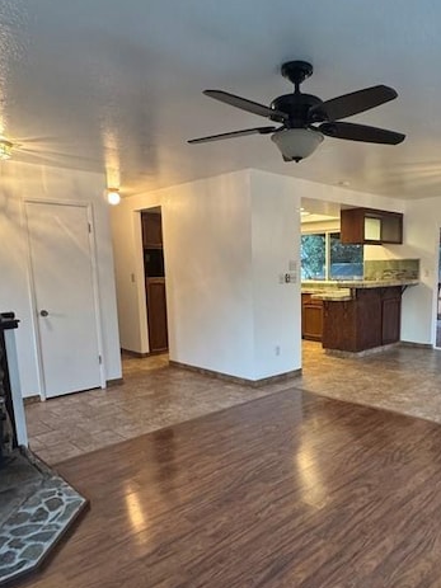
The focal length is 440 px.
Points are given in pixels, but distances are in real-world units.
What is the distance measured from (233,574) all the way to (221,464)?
1.18 m

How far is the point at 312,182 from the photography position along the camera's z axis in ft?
18.8

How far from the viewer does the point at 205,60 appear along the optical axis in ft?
8.14

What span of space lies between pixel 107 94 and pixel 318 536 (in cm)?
295

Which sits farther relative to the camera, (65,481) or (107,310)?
(107,310)

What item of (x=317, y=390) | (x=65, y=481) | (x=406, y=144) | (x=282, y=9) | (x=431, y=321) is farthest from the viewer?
(x=431, y=321)

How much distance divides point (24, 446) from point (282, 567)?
8.22ft

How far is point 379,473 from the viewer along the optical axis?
282 centimetres

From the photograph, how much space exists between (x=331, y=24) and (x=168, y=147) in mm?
2355

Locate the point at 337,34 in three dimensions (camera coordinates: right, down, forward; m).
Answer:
(0.58, -1.23, 2.17)

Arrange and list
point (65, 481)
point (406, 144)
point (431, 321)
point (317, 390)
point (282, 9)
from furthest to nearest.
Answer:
point (431, 321)
point (317, 390)
point (406, 144)
point (65, 481)
point (282, 9)

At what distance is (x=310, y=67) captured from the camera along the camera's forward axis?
2.46 meters

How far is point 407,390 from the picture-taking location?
4.67 m

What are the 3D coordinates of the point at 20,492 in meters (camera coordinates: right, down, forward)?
(-1.26, 1.29, 2.94)

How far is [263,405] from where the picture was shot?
4.45m

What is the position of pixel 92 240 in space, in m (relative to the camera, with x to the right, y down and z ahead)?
(-1.42, -0.57, 5.40)

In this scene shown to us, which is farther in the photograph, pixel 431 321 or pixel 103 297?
pixel 431 321

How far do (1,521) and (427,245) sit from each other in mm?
6655

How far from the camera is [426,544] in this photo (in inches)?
80.7

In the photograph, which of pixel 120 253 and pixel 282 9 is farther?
pixel 120 253

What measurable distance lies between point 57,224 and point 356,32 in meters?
3.88

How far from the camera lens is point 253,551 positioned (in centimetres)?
215

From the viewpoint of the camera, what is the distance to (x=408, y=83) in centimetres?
267
